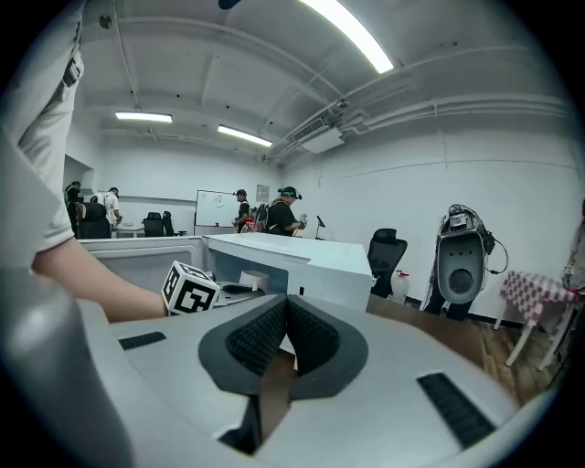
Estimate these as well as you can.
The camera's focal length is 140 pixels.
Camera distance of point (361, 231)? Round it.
2.47 m
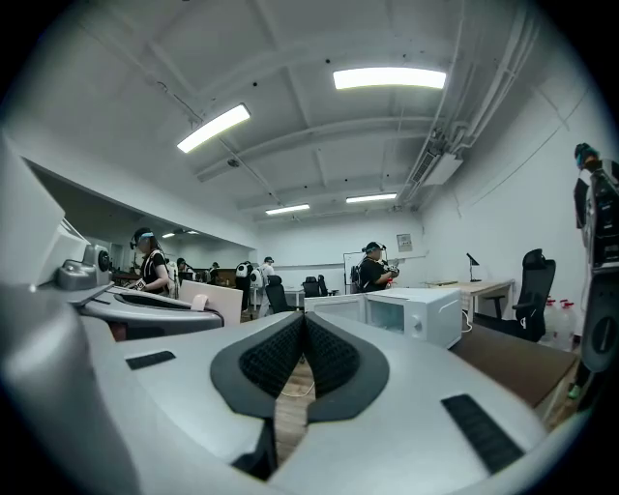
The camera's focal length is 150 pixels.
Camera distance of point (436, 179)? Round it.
2.30 m
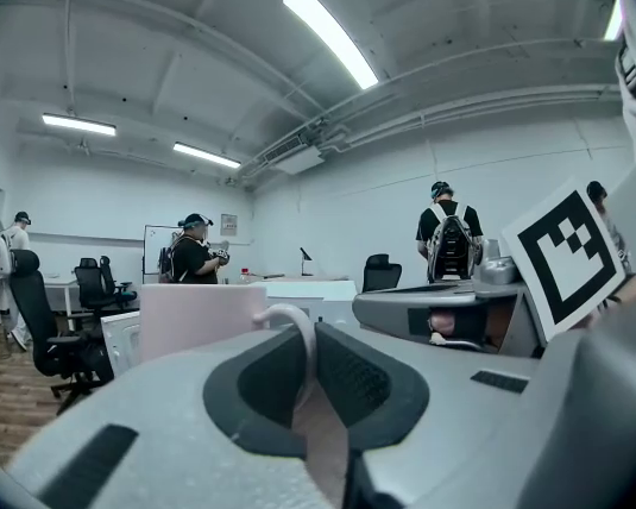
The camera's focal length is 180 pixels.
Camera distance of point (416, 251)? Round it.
2.45 m
